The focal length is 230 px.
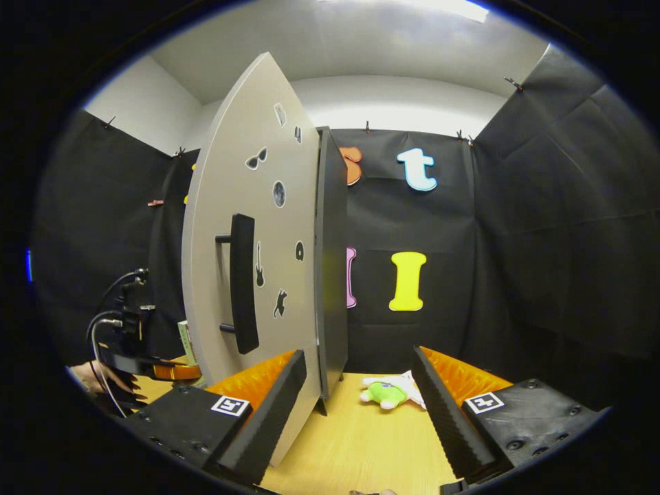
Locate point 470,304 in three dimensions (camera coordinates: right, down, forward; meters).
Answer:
(0.648, 0.305, 0.840)

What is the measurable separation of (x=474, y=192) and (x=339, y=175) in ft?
2.294

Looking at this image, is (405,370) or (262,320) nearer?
(262,320)

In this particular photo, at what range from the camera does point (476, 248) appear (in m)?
0.841

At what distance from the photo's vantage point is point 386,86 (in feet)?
3.848

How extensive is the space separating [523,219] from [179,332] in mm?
1809

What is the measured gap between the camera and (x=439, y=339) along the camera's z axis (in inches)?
34.03

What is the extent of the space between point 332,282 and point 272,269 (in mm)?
287

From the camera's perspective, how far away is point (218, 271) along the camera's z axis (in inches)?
7.40

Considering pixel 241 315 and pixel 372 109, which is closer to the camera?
pixel 241 315

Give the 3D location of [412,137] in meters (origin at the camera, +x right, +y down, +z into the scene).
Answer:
(0.421, -0.676, 0.978)

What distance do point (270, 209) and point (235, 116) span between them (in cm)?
14.8

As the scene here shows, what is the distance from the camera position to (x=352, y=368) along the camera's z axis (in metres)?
0.894

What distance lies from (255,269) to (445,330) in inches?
38.27

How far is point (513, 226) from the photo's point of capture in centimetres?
59.9

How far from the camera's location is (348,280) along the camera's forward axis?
0.923 metres

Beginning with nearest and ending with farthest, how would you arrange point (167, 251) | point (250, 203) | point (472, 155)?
1. point (250, 203)
2. point (472, 155)
3. point (167, 251)

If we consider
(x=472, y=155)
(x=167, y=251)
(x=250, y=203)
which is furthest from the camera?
(x=167, y=251)

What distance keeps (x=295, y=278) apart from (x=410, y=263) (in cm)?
67.5

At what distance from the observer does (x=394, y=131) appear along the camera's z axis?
99.9 cm

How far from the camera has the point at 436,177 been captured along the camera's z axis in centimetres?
91.9

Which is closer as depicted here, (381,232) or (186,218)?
(186,218)

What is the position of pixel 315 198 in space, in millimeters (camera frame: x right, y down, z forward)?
(-34, -128, 495)
